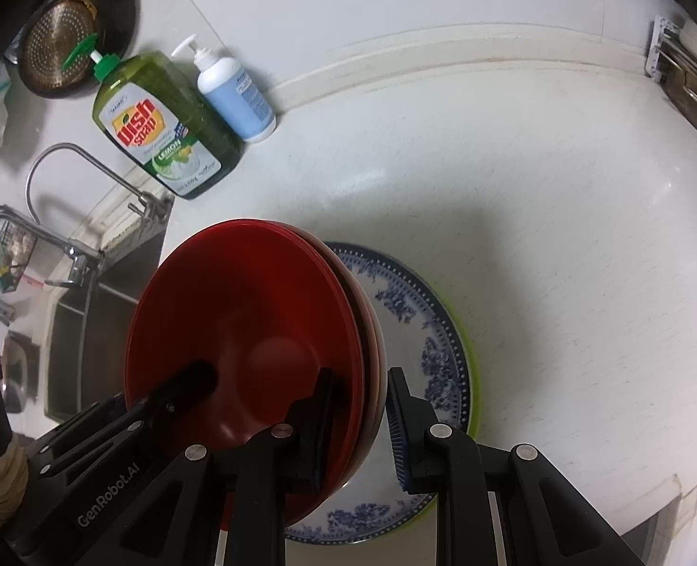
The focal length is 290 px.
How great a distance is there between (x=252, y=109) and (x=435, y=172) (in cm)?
24.1

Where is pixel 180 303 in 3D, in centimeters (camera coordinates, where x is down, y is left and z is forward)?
(1.0, 8.7, 13.1)

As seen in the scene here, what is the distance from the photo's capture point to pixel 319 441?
0.242ft

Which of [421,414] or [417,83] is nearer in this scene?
[421,414]

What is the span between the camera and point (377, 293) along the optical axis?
0.190 meters

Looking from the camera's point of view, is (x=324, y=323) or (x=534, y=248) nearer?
(x=324, y=323)

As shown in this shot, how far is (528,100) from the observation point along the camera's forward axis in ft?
0.796

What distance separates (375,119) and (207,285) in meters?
0.267

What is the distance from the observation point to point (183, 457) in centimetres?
6.0

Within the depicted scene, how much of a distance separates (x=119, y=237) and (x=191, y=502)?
0.605 meters

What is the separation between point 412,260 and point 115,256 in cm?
56.3

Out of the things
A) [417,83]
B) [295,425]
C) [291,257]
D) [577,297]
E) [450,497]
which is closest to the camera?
[450,497]

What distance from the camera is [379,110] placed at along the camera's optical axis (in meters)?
0.300

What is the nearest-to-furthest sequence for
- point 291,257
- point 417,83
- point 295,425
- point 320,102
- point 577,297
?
point 295,425
point 291,257
point 577,297
point 417,83
point 320,102

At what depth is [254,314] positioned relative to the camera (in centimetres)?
14.6

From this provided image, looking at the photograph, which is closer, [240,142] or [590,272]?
[590,272]

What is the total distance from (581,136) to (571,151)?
0.039 meters

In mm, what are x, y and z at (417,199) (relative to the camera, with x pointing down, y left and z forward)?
(-72, -58, 234)

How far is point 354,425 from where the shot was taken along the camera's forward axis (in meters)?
0.076

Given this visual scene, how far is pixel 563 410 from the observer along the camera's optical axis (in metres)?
0.138

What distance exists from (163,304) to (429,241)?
18.6 centimetres

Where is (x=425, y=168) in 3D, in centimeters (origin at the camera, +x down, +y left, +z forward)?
(-10.6, -6.9, 24.5)

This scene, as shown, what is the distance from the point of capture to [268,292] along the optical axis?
139mm
